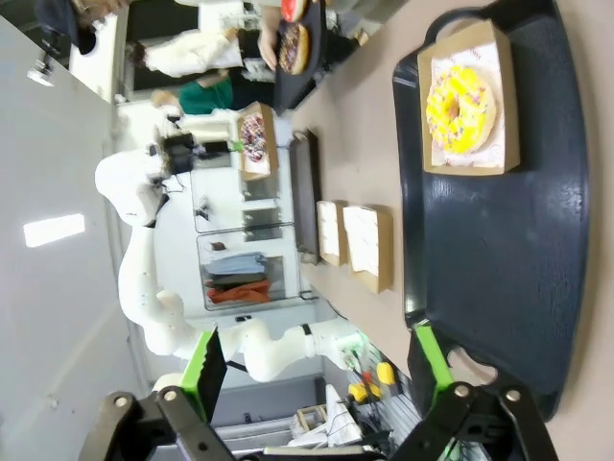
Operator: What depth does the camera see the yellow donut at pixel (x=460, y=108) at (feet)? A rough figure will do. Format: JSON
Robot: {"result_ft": 1}
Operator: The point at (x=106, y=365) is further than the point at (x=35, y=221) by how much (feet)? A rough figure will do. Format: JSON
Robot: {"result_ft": 3}
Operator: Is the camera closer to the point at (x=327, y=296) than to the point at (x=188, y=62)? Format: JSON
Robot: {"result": true}
